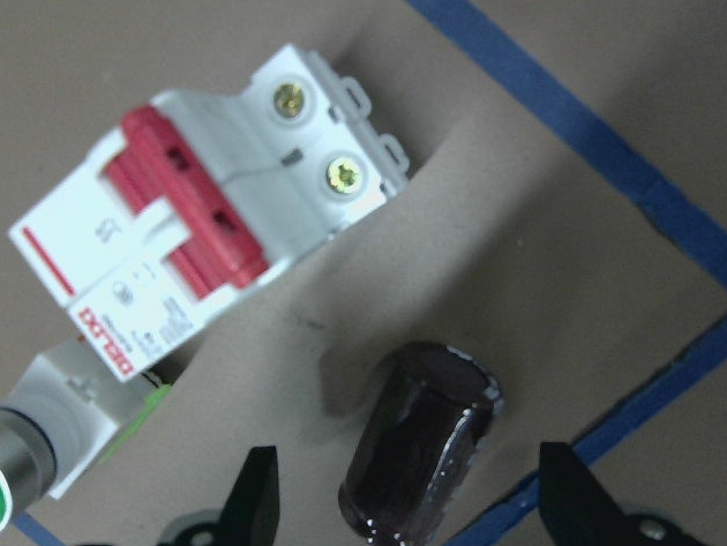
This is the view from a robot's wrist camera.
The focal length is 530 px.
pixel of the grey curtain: Can't see any grey curtain
capacitor position in the image: (x=419, y=447)
